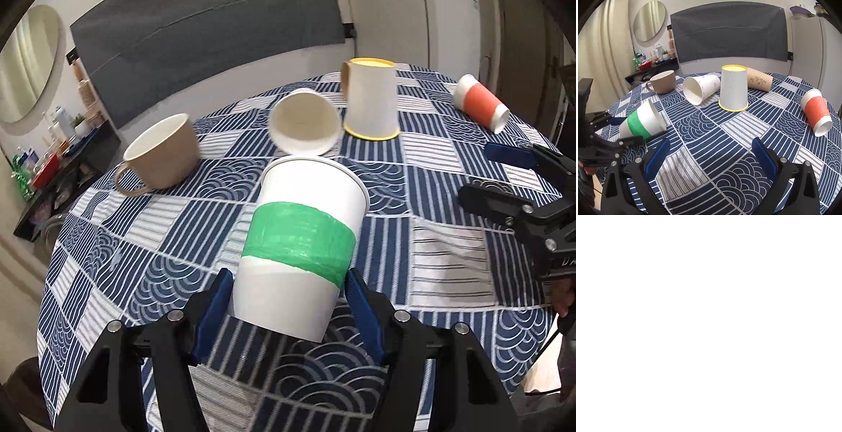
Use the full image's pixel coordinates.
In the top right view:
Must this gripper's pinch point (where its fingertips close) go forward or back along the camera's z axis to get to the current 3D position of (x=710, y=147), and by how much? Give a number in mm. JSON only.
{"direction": "forward", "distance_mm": 31}

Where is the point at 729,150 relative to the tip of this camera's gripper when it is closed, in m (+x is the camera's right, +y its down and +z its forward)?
(0.031, 0.027, 0.021)

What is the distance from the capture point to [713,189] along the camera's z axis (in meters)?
0.10

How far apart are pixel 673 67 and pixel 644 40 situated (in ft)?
2.08

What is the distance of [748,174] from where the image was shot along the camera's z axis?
113 mm

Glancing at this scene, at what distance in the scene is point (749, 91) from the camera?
29.5cm

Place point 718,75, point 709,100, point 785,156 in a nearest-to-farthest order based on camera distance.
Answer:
point 785,156 < point 709,100 < point 718,75

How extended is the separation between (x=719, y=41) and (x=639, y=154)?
1.00 metres

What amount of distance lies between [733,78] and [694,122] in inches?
4.72

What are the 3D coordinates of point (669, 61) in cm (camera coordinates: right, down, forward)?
(-40.6, -48.7, 87.9)

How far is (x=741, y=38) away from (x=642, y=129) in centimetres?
98.9

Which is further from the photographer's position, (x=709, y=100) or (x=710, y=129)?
(x=709, y=100)

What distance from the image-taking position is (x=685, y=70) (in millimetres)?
1069

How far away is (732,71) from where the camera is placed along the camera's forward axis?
18.2cm

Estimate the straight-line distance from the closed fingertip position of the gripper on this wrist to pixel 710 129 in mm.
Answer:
64

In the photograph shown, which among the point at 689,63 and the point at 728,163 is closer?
the point at 728,163

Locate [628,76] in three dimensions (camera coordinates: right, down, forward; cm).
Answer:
(-98.3, -41.7, 90.1)

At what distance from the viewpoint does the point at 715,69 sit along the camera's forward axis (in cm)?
98.4

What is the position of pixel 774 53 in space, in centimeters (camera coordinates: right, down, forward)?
(63.3, -54.9, 72.0)

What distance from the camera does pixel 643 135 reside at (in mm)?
157

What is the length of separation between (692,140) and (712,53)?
0.94 meters

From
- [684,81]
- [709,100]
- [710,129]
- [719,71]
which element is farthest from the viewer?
[719,71]

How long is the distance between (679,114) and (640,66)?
0.98 meters

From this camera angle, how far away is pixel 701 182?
0.11m

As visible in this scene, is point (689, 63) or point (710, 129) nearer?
point (710, 129)

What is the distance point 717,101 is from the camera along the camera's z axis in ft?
0.88

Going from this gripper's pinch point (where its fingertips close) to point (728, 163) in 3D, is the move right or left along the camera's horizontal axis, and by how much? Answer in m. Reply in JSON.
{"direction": "right", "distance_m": 0.027}
